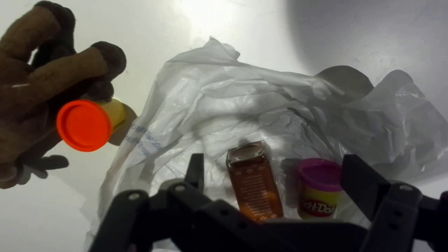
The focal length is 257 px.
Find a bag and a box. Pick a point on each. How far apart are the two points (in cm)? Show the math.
Bag: pixel (245, 88), depth ~ 25.4 cm
Box: pixel (254, 184), depth ~ 25.6 cm
Offset in the image plane ~ 9.6 cm
Depth offset = 25.6 - 25.4 = 0.2 cm
Distance = sqrt(offset in the image plane**2 + depth offset**2) = sqrt(9.6**2 + 0.2**2) = 9.6 cm
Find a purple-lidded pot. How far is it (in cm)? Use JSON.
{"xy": [318, 190], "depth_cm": 24.9}
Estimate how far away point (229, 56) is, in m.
0.266
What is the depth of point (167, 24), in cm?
26.5
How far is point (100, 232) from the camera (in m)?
0.089
